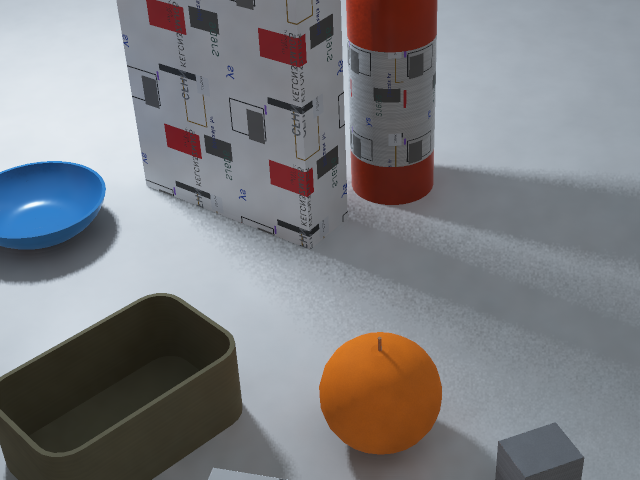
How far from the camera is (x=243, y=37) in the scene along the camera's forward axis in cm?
82.7

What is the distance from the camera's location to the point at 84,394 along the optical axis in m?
0.759

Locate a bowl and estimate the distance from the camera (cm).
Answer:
[47,203], 97.6 cm

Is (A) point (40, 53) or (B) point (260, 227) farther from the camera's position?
(A) point (40, 53)

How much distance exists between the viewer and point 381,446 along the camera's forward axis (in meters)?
0.681

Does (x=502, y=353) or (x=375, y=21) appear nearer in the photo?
(x=502, y=353)

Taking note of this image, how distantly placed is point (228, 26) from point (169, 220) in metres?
0.203

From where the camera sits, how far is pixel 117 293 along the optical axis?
2.851 feet

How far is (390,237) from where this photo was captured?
91.7 cm

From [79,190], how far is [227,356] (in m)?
0.332

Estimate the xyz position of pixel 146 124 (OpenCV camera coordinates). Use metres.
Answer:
(-0.156, -0.104, 0.954)

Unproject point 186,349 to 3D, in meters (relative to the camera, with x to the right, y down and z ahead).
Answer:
(-0.099, 0.081, 0.785)

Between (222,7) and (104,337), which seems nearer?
(104,337)

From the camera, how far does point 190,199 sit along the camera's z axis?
97.1 centimetres

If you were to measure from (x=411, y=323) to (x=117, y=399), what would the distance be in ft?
0.753

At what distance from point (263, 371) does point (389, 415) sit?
0.145m

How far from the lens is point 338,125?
880 mm

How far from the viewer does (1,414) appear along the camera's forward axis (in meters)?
0.673
